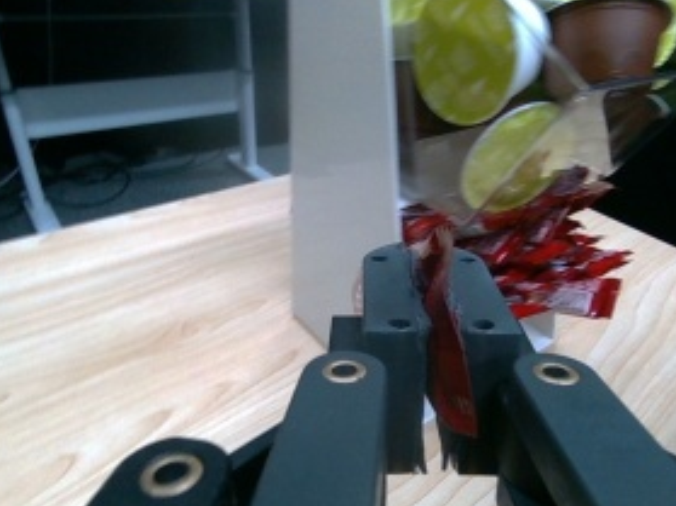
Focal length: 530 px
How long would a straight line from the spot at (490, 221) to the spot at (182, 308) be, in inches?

9.0 in

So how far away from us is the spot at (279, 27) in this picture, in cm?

208.1 cm

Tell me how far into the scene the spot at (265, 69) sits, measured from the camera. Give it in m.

2.126 m

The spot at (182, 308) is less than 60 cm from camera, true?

yes

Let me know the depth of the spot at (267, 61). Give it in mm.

2122 mm

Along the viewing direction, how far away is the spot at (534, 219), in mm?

249 mm

